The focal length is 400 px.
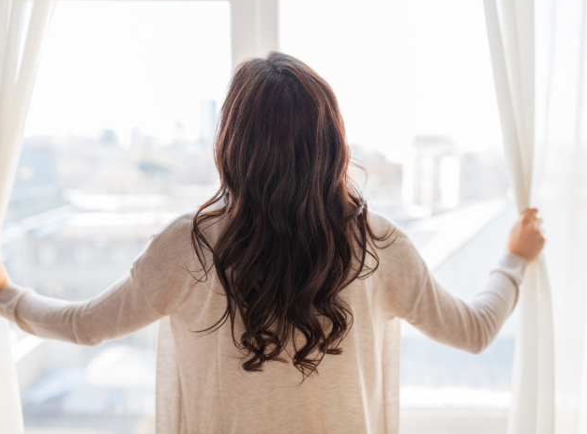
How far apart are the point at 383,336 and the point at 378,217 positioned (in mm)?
342

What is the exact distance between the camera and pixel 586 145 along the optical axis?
1.05m

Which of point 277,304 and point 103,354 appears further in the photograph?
point 103,354

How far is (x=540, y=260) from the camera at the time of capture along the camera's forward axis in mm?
1076

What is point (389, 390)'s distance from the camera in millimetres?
1044

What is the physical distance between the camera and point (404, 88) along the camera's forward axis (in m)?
1.23

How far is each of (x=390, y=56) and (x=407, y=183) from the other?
0.39 meters

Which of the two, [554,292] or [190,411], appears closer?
[190,411]

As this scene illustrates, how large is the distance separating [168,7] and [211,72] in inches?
8.6

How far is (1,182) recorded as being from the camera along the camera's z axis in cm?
101

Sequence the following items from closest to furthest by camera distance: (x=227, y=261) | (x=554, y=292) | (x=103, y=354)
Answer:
(x=227, y=261), (x=554, y=292), (x=103, y=354)

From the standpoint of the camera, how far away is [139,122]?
1241mm

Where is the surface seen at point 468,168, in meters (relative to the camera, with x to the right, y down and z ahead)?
(0.56, -0.16, 1.29)

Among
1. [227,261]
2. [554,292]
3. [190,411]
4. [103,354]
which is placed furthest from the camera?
[103,354]

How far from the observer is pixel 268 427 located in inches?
34.6

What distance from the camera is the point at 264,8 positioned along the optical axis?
3.76 ft

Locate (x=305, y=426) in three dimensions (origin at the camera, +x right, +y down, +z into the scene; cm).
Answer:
(3, 47, 90)

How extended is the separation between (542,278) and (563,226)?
0.16 meters

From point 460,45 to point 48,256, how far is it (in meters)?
1.44

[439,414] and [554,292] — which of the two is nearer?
[554,292]

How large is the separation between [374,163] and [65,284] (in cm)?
107

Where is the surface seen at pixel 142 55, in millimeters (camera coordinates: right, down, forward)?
(-453, -482, 1210)

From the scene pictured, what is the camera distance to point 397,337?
1.05 m
